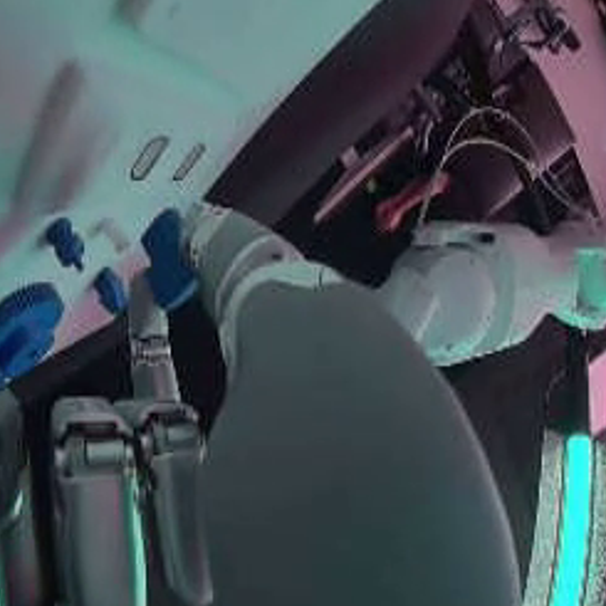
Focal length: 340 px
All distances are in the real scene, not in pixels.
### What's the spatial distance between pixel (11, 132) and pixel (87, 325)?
22.7 cm

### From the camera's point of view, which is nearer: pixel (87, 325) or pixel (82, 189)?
pixel (82, 189)

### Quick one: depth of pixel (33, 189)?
9.1 cm

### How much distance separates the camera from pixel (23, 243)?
11.2 cm

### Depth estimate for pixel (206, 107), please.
15.4 cm

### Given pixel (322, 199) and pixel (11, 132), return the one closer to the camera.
pixel (11, 132)

